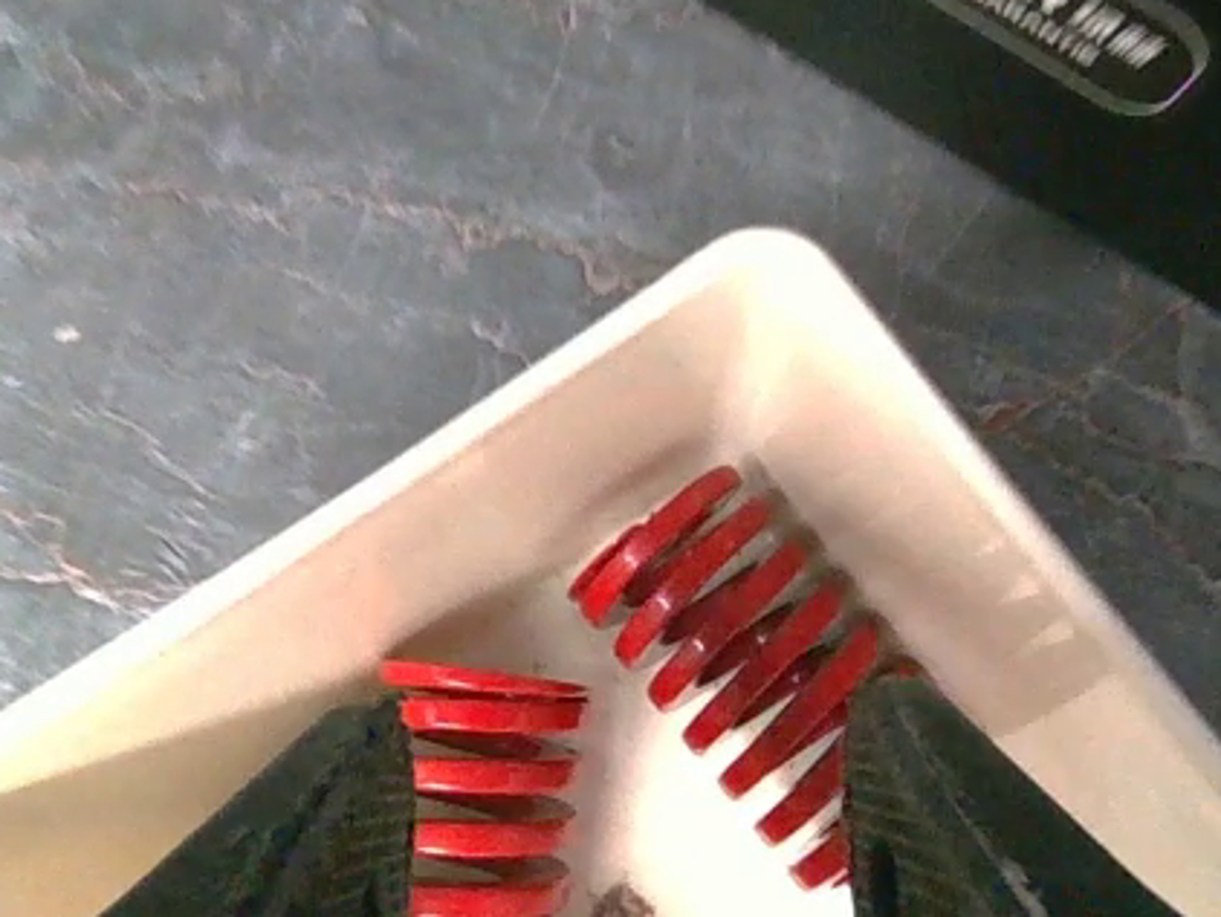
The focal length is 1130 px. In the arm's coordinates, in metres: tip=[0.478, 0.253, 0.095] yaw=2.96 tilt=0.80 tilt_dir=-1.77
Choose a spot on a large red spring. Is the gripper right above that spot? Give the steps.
Large red spring: at (710, 582)
Going straight down, the gripper lands at: (603, 750)
Error right in the image ≈ 0.014 m
Error up in the image ≈ 0.021 m
Image right, in the arm's axes = (cos(yaw), sin(yaw)) = (cos(2.96), sin(2.96)) = (-0.984, 0.181)
Image up, in the arm's axes = (-sin(yaw), cos(yaw)) = (-0.181, -0.984)
Move = error right × image right + error up × image up = 0.014 × (-0.984, 0.181) + 0.021 × (-0.181, -0.984) = (-0.018, -0.018) m
New position = tip + move = (0.478, 0.253) + (-0.018, -0.018) = (0.460, 0.235) m
Distance to move = √((-0.018)² + (-0.018)²) = 0.025 m
Lined up (within 0.02 m)? 0.025 ≥ 0.02, so no
